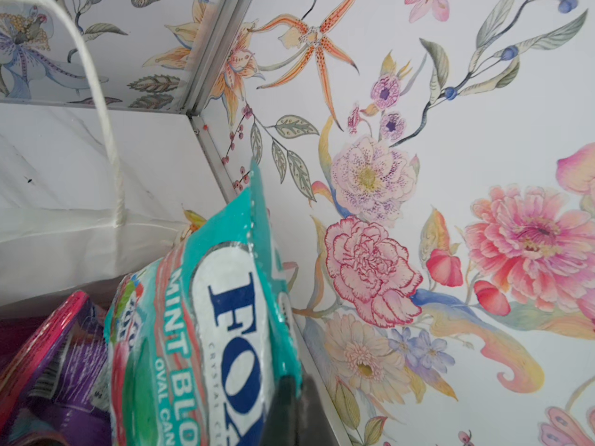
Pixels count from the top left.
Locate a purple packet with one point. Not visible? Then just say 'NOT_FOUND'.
(49, 410)

